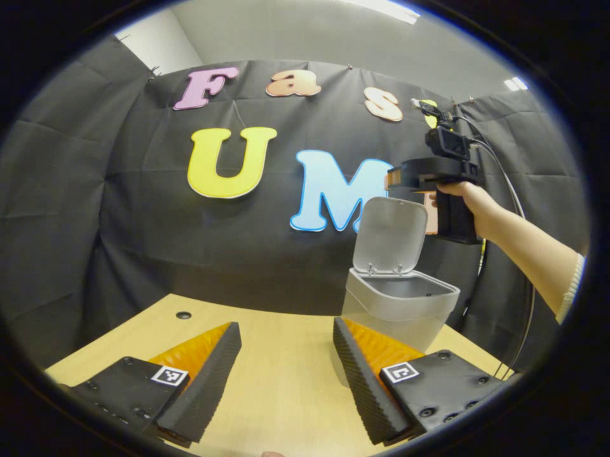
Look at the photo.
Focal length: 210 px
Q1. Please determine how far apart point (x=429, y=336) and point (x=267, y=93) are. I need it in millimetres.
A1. 1126

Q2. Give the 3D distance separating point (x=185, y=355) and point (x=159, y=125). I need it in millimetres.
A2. 1049

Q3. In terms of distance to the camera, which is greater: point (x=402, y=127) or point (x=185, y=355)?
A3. point (x=402, y=127)

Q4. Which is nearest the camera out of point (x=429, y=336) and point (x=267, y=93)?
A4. point (x=429, y=336)

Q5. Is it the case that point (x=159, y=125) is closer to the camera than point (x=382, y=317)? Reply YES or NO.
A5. NO.

